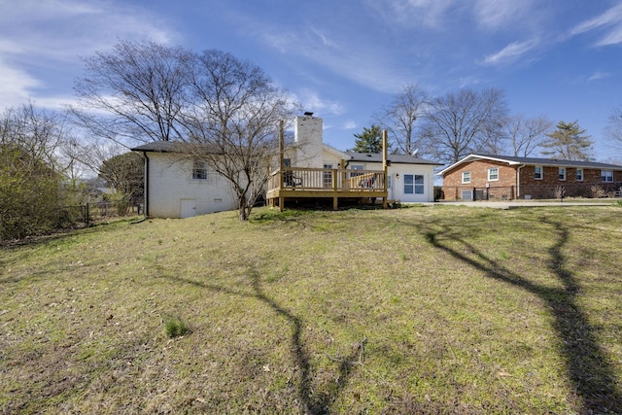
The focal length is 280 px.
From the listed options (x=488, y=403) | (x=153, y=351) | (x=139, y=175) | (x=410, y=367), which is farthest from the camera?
(x=139, y=175)

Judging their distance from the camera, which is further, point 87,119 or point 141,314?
point 87,119

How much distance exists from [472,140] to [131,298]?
36.6 meters

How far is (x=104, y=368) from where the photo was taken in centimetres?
254

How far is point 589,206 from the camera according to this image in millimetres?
9297

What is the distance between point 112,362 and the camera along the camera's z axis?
2633 millimetres

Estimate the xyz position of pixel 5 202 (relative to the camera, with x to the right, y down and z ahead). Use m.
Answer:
(-9.90, -0.16, 8.93)

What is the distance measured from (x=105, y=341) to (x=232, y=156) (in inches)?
275

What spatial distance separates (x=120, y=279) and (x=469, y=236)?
22.1 feet

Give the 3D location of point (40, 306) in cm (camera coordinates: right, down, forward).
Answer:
(-380, 139, 387)

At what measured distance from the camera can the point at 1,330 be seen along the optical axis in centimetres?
327

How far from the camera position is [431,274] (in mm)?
4160

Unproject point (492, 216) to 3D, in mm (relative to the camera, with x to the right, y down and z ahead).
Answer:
(5168, 249, 7863)

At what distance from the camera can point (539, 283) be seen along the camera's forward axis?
371 cm

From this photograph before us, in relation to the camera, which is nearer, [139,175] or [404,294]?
[404,294]

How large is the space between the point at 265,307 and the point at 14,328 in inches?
119

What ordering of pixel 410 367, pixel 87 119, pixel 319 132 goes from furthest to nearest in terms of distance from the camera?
pixel 87 119, pixel 319 132, pixel 410 367

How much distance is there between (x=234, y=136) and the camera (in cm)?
911

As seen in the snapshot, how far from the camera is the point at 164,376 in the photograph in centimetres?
241

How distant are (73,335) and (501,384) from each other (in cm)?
428

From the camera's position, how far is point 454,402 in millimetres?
1999

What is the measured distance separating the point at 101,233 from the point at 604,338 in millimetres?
12000

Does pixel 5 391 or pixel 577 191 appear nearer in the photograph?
pixel 5 391
